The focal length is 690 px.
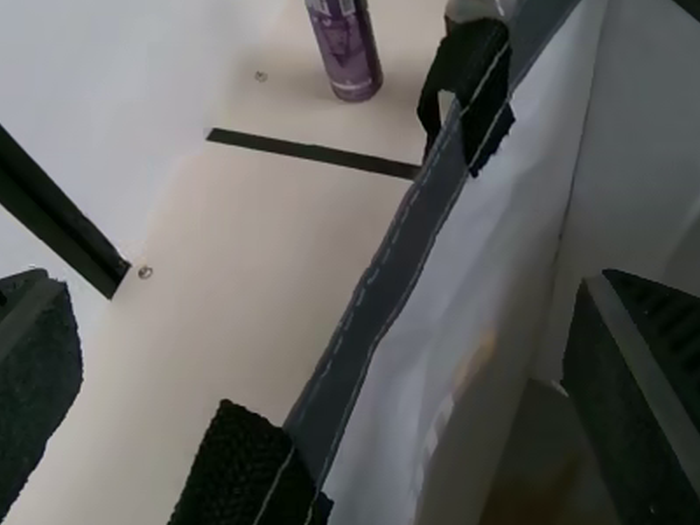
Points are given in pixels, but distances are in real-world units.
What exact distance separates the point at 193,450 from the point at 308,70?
0.414 meters

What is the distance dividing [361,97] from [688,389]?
647 millimetres

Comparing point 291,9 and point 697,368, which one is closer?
point 697,368

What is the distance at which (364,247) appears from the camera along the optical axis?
620 millimetres

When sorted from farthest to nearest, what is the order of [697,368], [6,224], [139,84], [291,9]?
[291,9] → [139,84] → [6,224] → [697,368]

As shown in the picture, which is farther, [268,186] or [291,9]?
[291,9]

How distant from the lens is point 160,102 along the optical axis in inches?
25.39

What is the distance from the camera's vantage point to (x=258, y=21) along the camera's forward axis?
76.0 cm

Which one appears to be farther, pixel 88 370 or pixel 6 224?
pixel 88 370

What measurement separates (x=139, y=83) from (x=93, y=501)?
0.356 meters

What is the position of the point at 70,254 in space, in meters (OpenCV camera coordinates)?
(-0.238, -0.007, 0.588)

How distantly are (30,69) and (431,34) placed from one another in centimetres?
41.4

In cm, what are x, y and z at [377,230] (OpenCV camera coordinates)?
(2.5, -3.0, 62.7)

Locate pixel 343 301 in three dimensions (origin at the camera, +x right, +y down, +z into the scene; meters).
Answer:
(-0.005, 0.034, 0.601)

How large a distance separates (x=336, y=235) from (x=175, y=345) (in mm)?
174

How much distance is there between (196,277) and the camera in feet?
2.108

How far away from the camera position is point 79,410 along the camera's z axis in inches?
23.50

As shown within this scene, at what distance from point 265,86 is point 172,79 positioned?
0.123 metres

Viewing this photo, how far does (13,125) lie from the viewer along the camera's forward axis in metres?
0.503

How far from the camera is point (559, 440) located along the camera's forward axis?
1.663ft

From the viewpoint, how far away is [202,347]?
60.5 centimetres

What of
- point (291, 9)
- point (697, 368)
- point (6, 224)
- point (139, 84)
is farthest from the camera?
point (291, 9)

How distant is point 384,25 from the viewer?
75.5 centimetres
